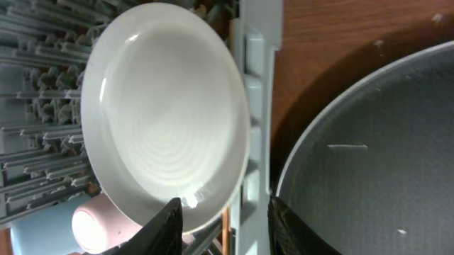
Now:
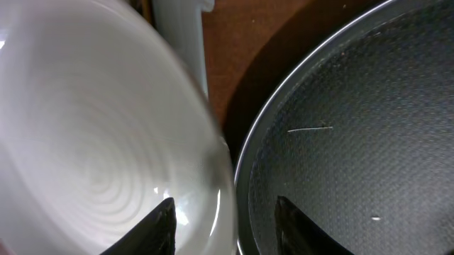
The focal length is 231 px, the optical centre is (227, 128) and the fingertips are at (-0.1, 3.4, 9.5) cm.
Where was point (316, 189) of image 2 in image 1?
[349, 198]
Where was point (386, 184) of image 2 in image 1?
[412, 200]
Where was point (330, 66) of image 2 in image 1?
[367, 99]
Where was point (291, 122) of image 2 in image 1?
[332, 139]
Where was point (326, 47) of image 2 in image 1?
[364, 83]
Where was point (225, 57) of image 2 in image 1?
[283, 84]
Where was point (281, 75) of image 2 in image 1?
[327, 101]
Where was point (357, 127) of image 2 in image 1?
[388, 148]
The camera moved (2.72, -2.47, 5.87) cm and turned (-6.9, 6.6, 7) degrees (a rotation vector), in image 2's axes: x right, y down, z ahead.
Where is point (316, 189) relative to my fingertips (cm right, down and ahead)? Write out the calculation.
Match in image 1: (349, 198)
Lens distortion: small
Corrected for the turn = (349, 198) rotated by (6.9, -6.6, -7) degrees = (320, 153)
Disparity in y = 153 - 189 = -36 px
Pixels from centre = 153 - 128 = 25 px
Depth = (focal length · move down - pixels from centre · move ahead) / disparity = (231 · (-2.47) - 25 · 5.87) / (-36) = (-570.57 - 146.75) / (-36) = -717.32 / (-36) = 19.9 cm
Right of the camera = (x - centre x) · depth / focal length = (316 - 227) · 19.9 / 231 = 7.7 cm
Down from the camera = (y - centre y) · depth / focal length = (189 - 128) · 19.9 / 231 = 5.3 cm
Offset = (right, down, depth) - fingertips = (7.7, 5.3, 19.9) - (-0.1, 3.4, 9.5) = (7.8, 1.9, 10.4) cm
Between the fingers? no
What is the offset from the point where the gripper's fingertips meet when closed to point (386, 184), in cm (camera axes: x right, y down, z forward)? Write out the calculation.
Match in image 1: (412, 200)
Lens distortion: small
Corrected for the turn = (412, 200) rotated by (6.9, -6.6, -7) degrees = (373, 147)
Disparity in y = 147 - 184 = -37 px
Pixels from centre = 147 - 128 = 19 px
Depth = (focal length · move down - pixels from centre · move ahead) / disparity = (231 · (-2.47) - 19 · 5.87) / (-37) = (-570.57 - 111.53) / (-37) = -682.1 / (-37) = 18.4 cm
Right of the camera ≈ 12.8 cm
Down from the camera ≈ 4.6 cm
Offset = (right, down, depth) - fingertips = (12.8, 4.6, 18.4) - (-0.1, 3.4, 9.5) = (12.9, 1.2, 8.9) cm
Between the fingers? no
